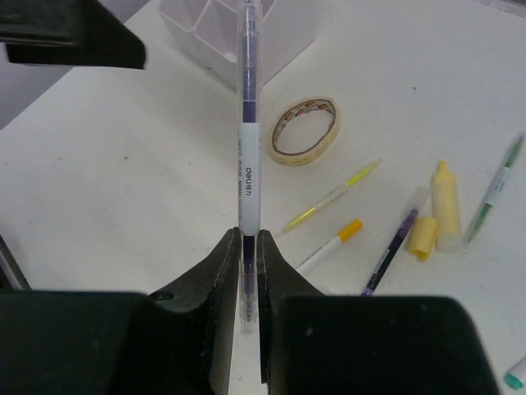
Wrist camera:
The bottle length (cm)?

10.2 cm

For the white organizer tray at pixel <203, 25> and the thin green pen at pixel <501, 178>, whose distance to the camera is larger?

the white organizer tray

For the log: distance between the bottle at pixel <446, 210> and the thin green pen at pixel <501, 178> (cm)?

7.6 cm

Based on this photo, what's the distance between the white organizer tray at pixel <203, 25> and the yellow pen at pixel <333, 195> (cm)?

29.3 cm

